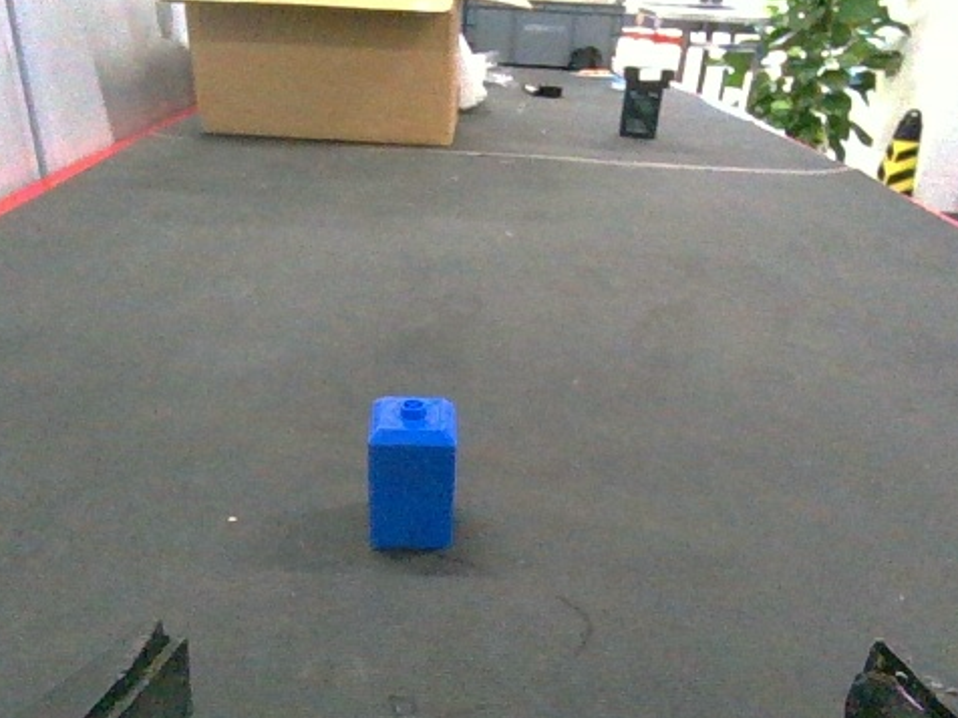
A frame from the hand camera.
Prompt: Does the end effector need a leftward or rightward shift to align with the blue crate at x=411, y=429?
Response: left

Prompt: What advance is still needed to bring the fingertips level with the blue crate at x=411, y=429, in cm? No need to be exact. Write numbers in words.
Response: twenty-nine centimetres

